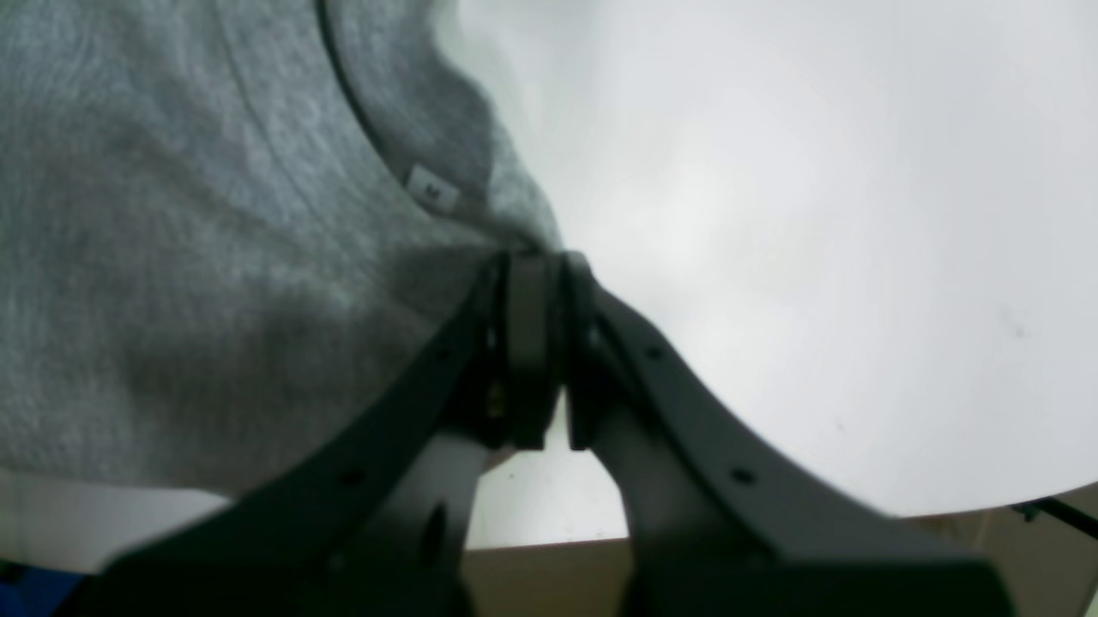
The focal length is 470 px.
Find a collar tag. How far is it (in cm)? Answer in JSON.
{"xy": [431, 189], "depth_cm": 12.3}
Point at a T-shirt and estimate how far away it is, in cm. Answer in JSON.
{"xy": [171, 256], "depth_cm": 11.5}
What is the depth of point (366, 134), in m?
0.119
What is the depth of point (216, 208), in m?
0.116
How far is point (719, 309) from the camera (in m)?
0.164
